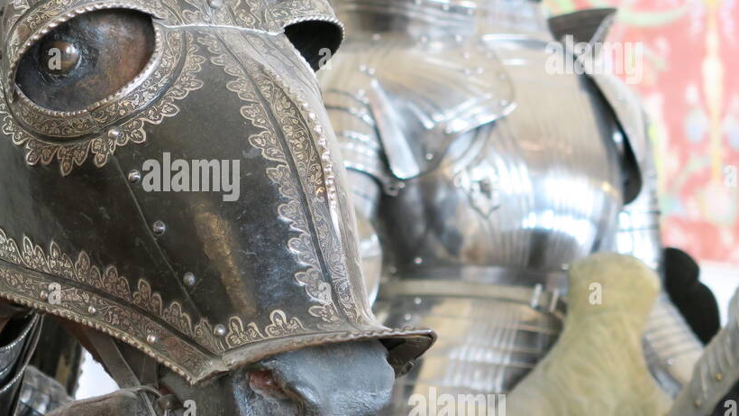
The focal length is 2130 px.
dist the armored arm at x=648, y=248 to the breastplate at x=476, y=209: 0.3 m.
